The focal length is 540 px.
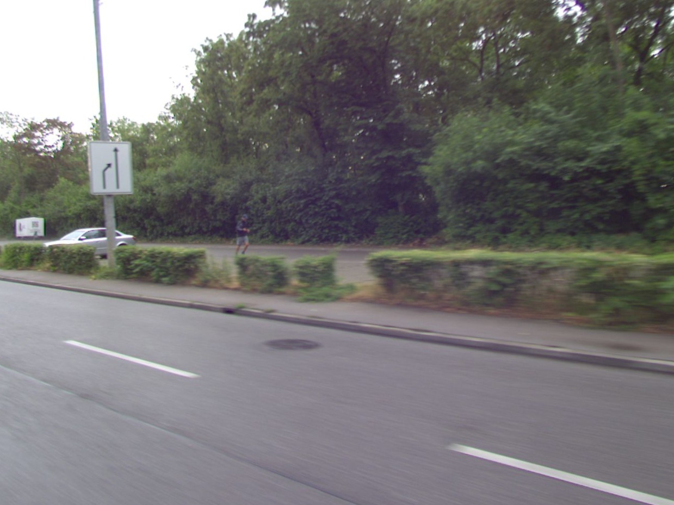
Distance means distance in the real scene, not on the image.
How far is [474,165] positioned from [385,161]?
925 cm

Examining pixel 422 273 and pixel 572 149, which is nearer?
pixel 422 273

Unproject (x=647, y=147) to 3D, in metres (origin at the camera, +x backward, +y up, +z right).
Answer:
(-17.66, 3.28, 9.96)

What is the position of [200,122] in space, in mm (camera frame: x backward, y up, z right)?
(-43529, 10314, -11154)

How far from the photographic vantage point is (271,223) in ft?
123

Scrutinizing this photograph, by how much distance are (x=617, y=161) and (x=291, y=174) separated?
19.3 metres

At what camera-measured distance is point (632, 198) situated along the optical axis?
19159 millimetres

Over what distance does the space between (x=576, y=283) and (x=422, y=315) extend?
2.28 metres

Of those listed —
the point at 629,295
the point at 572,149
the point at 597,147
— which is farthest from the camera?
the point at 572,149

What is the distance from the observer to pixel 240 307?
1000cm

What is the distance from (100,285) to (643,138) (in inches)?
682

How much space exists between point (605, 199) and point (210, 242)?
29.7 metres

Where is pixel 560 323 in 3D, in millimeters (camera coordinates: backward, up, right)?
(-7783, -967, 3123)

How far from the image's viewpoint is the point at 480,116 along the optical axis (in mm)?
27358

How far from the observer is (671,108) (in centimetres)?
2111

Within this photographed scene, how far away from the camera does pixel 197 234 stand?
44958 mm

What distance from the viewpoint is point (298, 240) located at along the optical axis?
114 ft

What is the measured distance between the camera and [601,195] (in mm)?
19183

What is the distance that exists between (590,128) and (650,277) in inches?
569

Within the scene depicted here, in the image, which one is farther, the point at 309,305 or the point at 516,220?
the point at 516,220

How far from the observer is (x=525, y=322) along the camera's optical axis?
26.2ft

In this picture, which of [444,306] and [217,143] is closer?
[444,306]

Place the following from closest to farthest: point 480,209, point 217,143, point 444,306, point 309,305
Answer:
1. point 444,306
2. point 309,305
3. point 480,209
4. point 217,143
